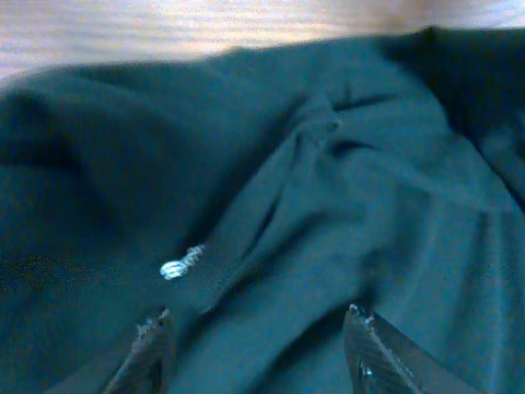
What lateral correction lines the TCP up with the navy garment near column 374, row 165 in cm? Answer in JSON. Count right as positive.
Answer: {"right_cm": 8.7}
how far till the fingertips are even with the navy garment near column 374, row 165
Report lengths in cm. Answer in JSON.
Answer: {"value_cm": 18.1}
